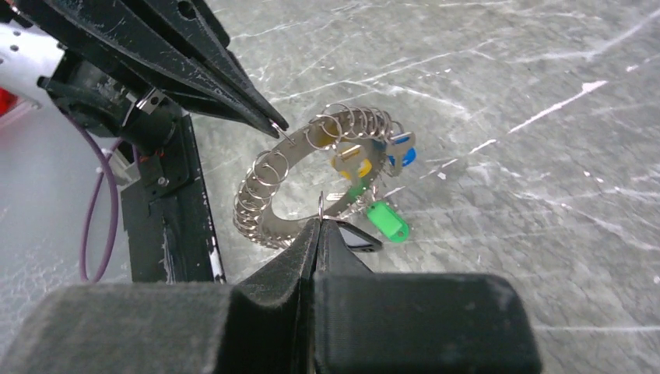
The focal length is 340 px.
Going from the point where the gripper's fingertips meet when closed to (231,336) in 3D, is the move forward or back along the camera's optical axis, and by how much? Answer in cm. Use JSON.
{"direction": "back", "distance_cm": 11.5}

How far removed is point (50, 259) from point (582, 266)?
630 mm

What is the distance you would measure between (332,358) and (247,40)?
0.56 m

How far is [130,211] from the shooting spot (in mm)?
450

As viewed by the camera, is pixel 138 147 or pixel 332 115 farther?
pixel 138 147

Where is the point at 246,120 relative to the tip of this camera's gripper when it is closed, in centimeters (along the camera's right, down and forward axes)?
(-5.1, -6.0, 6.4)

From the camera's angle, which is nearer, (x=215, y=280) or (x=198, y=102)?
(x=198, y=102)

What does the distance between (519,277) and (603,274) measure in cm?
6.0

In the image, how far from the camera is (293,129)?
417mm

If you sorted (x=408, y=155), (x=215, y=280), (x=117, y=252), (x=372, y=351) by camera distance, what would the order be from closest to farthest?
(x=372, y=351), (x=408, y=155), (x=215, y=280), (x=117, y=252)

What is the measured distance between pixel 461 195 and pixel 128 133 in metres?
0.40

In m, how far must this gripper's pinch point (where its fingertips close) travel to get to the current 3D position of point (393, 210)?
0.20

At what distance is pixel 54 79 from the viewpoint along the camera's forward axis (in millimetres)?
342

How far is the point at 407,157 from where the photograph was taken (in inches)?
10.62

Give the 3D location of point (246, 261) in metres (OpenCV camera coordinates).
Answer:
(-0.098, 0.083, 0.370)

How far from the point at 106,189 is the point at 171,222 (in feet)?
0.48

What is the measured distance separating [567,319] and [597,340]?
2.1 cm

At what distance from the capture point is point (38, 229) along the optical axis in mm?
501

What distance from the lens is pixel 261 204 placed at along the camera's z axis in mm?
228

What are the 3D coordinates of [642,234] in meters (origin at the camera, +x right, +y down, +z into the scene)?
(0.242, 0.039, 0.264)

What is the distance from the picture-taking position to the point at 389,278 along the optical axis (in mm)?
34

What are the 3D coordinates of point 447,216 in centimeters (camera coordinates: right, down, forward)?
(10.5, 3.0, 31.7)

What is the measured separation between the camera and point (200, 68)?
0.18 m

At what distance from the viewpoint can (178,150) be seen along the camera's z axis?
0.46m

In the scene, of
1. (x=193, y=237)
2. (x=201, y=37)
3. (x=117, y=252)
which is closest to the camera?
(x=201, y=37)

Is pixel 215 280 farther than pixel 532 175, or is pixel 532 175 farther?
pixel 215 280

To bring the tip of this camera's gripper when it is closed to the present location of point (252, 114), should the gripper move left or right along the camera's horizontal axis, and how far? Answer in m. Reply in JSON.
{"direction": "left", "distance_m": 0.043}
